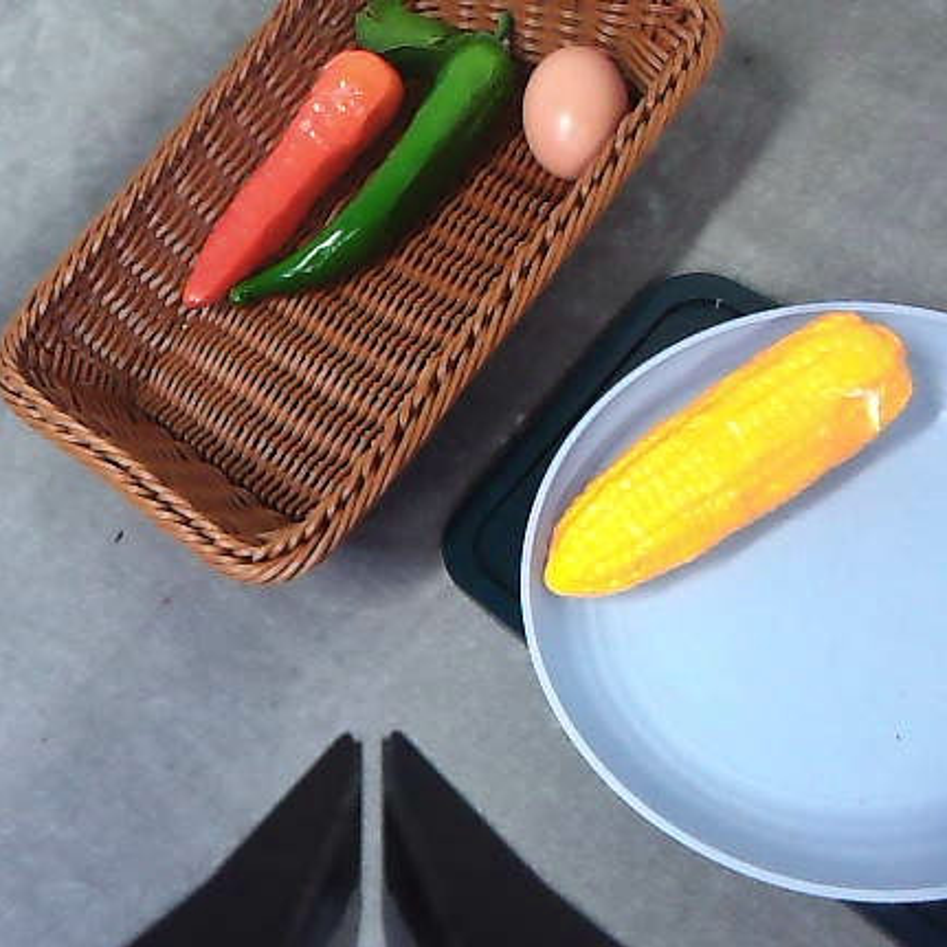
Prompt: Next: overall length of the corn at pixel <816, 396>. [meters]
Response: ~0.135 meters

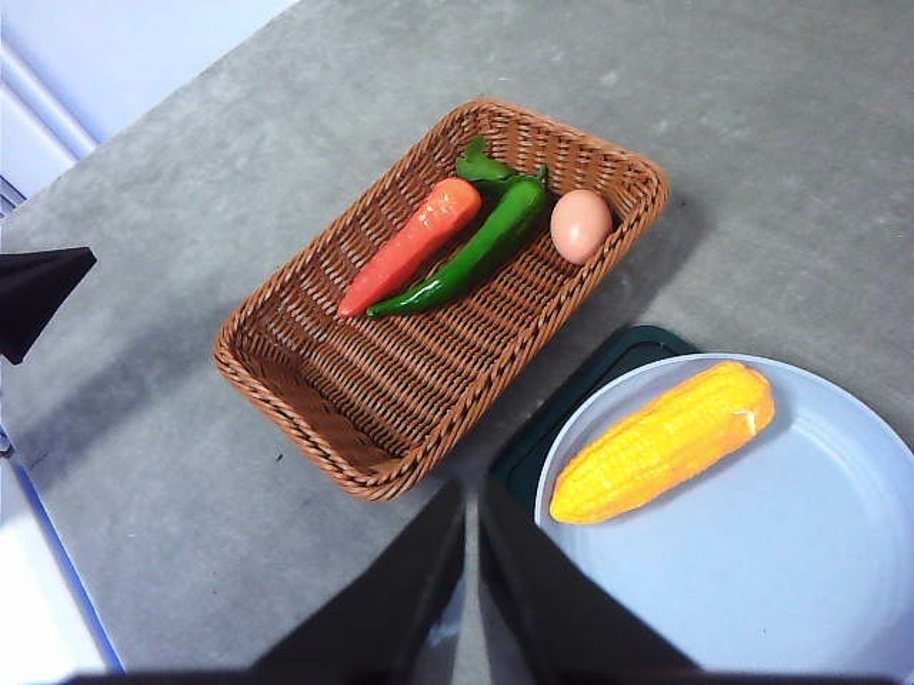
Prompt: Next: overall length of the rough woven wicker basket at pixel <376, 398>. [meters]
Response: ~0.284 meters

